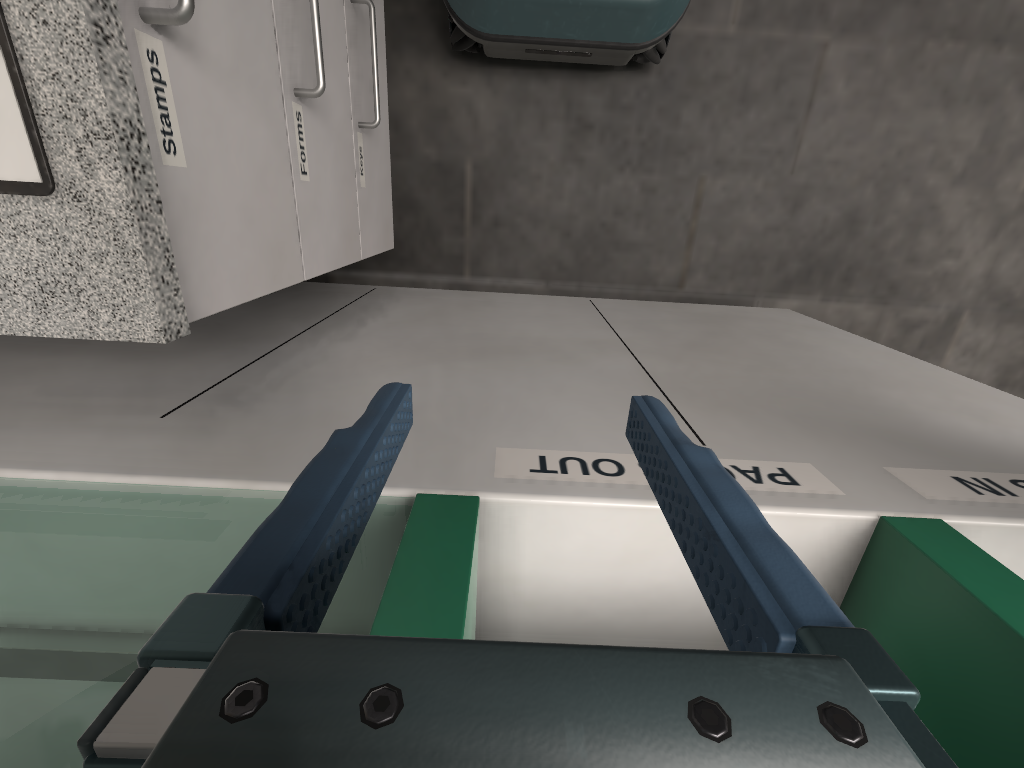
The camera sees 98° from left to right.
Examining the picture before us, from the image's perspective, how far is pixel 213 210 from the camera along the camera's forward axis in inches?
16.63

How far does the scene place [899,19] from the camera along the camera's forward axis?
1.003 m

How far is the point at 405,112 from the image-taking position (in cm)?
107.6

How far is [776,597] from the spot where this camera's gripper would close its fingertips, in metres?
0.103

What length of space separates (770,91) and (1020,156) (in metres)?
0.663

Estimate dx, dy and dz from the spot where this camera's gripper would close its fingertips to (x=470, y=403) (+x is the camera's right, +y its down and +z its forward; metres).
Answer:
(-0.051, 0.013, 0.342)

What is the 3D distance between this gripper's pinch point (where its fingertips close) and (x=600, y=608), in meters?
0.306

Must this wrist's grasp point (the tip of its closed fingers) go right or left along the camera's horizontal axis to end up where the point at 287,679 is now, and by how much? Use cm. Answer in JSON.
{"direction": "left", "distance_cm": 2.9}

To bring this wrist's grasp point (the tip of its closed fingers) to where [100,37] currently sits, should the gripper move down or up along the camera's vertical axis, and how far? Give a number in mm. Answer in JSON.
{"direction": "up", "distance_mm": 234}

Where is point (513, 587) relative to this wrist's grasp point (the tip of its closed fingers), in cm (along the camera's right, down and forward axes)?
(-0.2, 16.7, 21.9)

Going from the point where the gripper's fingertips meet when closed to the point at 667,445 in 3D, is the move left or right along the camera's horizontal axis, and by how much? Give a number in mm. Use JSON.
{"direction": "right", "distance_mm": 42}

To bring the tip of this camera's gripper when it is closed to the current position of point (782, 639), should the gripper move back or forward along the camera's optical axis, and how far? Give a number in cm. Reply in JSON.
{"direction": "back", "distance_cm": 9.5}

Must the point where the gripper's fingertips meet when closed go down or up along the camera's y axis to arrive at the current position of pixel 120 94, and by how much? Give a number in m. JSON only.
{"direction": "up", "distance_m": 0.208}

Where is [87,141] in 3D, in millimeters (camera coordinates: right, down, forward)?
(-290, -166, 304)

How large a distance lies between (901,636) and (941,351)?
1389mm

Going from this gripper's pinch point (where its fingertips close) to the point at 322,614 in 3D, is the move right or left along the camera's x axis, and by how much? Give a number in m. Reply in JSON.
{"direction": "left", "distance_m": 0.041}

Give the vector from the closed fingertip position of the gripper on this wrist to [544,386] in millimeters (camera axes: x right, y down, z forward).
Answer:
(38, -6, 402)

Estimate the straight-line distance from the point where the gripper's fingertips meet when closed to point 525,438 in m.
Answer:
0.276

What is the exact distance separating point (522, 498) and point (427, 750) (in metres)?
0.313

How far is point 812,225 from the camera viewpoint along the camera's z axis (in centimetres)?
116.7
